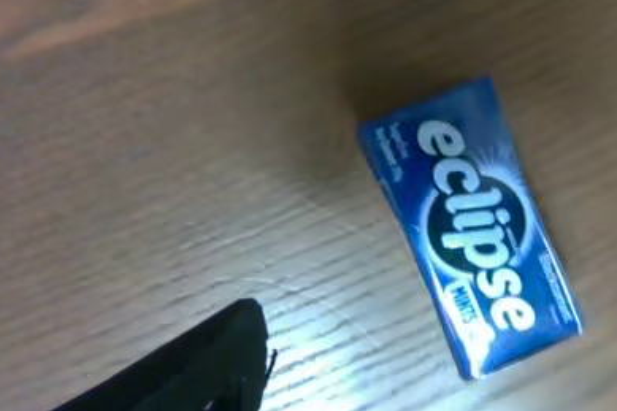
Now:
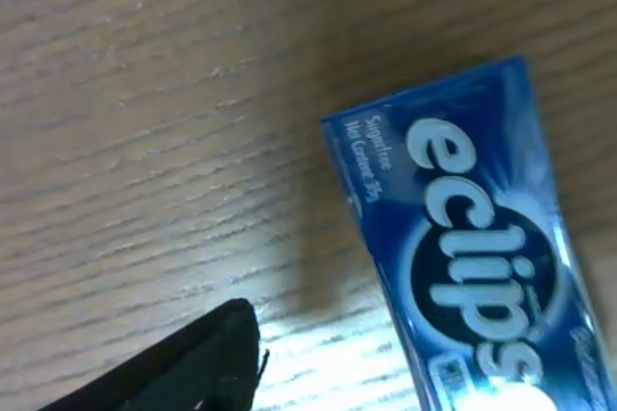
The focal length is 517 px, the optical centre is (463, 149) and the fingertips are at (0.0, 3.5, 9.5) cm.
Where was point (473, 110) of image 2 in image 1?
[460, 113]
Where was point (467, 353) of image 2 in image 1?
[470, 279]
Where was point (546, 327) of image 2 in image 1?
[521, 254]
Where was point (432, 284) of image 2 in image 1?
[442, 234]
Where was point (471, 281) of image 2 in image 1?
[469, 229]
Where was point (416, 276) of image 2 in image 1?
[431, 229]
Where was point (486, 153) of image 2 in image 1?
[471, 141]
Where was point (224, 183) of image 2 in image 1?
[277, 184]
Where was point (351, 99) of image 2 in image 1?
[373, 111]
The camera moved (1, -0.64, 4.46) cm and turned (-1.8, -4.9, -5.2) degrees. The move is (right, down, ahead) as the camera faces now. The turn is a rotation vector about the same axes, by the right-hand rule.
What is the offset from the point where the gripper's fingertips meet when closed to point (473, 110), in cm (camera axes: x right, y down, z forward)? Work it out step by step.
Match in image 1: (460, 113)
Lens distortion: small
Without the rotation = (460, 113) rotated by (1.8, 4.9, 5.2) degrees = (508, 98)
Shift in x = 508 - 473 = 35 px
Pixels from centre = 508 - 463 = 45 px
Depth = (focal length * move right - pixels from centre * move ahead) / shift = (517 * 1 - 45 * 4.46) / 35 = (517 - 200.7) / 35 = 316.3 / 35 = 9.0 cm
Right of the camera = (x - centre x) * depth / focal length = (473 - 463) * 9.0 / 517 = 0.2 cm
Down from the camera = (y - centre y) * depth / focal length = (110 - 149) * 9.0 / 517 = -0.7 cm
Offset = (right, down, depth) - fingertips = (0.2, -0.7, 9.0) - (0.0, 3.5, 9.5) = (0.2, -4.2, -0.5) cm
Is that point where the fingertips would close? no
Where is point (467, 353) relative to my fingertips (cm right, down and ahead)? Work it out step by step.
Match in image 1: (470, 279)
Lens distortion: small
Without the rotation = (470, 279) rotated by (1.8, 4.9, 5.2) degrees = (503, 264)
Shift in y = 264 - 353 = -89 px
Pixels from centre = 264 - 149 = 115 px
Depth = (focal length * move down - pixels from centre * move ahead) / shift = (517 * (-0.64) - 115 * 4.46) / (-89) = (-330.88 - 512.9) / (-89) = -843.78 / (-89) = 9.5 cm
Right of the camera = (x - centre x) * depth / focal length = (467 - 463) * 9.5 / 517 = 0.1 cm
Down from the camera = (y - centre y) * depth / focal length = (353 - 149) * 9.5 / 517 = 3.7 cm
Offset = (right, down, depth) - fingertips = (0.1, 3.7, 9.5) - (0.0, 3.5, 9.5) = (0.1, 0.2, 0.0) cm
Is that point where the fingertips would close? yes
